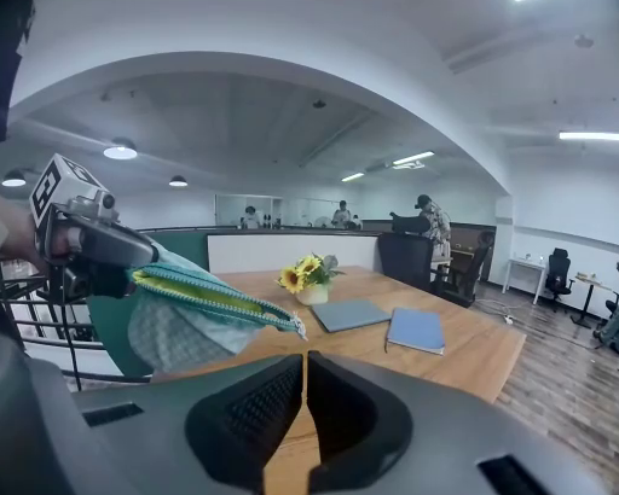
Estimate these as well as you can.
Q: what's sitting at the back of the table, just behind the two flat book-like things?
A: it's a light-coloured pot with sunflowers and some greenery.
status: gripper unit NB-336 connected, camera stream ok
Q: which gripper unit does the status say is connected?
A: NB-336
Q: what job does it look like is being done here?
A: handling a zippered pouch with grippers
Q: What's the depth to the surface at (x=299, y=293)? Give it in metres. Roughly is fine. Digits only.
A: 0.6
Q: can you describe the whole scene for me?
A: it's a bright office-like room with white walls, ceiling lights and a wooden table in front, which has flowers and a couple of flat book-like items on it. a gripper on the left holds a teal zippered pouch, while another dark gripper fills the bottom of the view. a few people and some office chairs are in the background.
